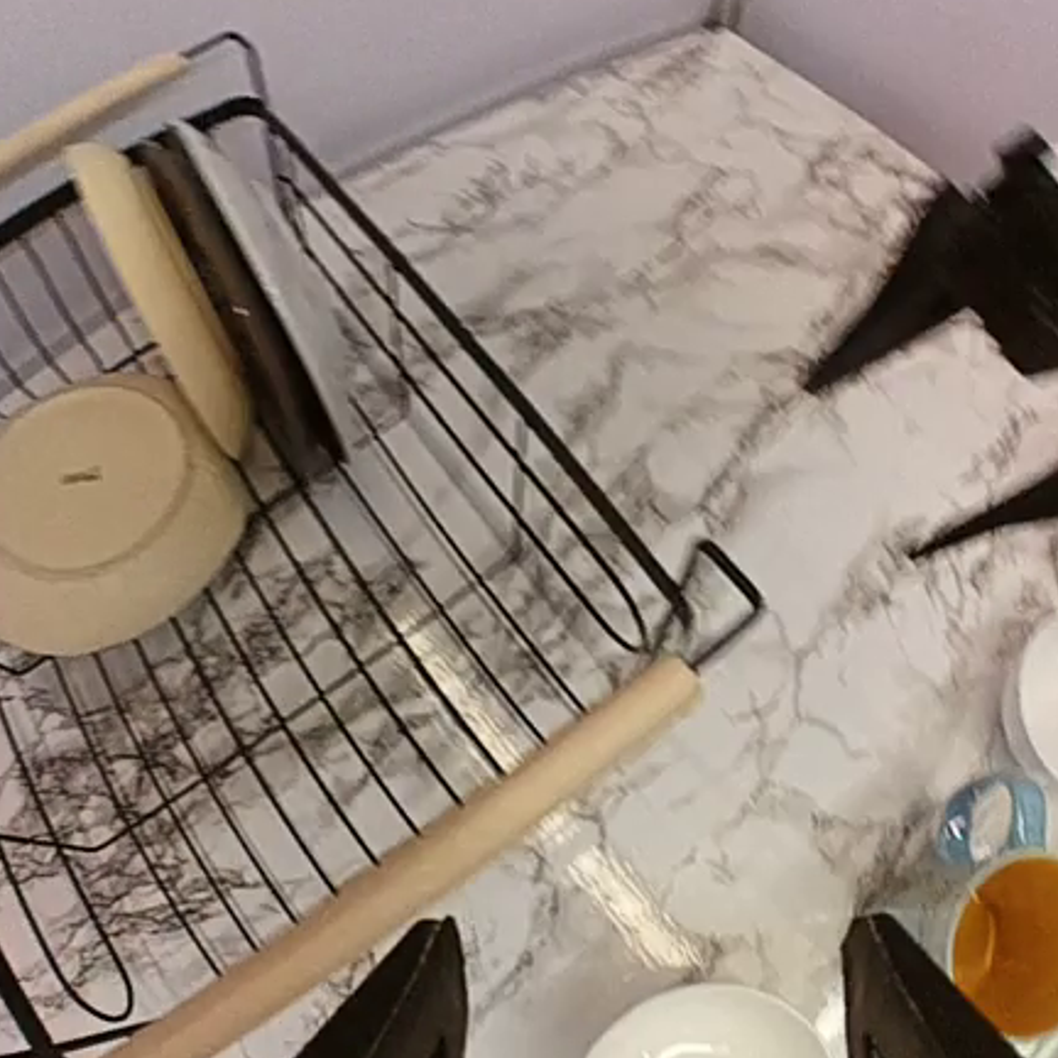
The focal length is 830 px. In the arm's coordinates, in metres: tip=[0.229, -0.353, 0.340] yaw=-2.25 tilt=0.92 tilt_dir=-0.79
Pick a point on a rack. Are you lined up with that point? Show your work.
Rack: pixel (138, 806)
Where the gripper would land if lowered vertically: (572, 944)
Gap right in the picture: about -0.244 m
Gap up in the picture: about 0.052 m
Picture right, in the arm's axes = (cos(yaw), sin(yaw)) = (cos(-2.25), sin(-2.25)) = (-0.628, -0.778)
Picture up, in the arm's axes = (-sin(yaw), cos(yaw)) = (0.778, -0.628)
Move = gap right * picture right + gap up * picture up = -0.244 * (-0.628, -0.778) + 0.052 * (0.778, -0.628) = (0.194, 0.157) m
Goal = tip + move = (0.229, -0.353) + (0.194, 0.157) = (0.423, -0.196) m
Distance to move = sqrt(0.194^2 + 0.157^2) = 0.250 m
Lined up (within 0.02 m)? 0.250 >= 0.02, so no
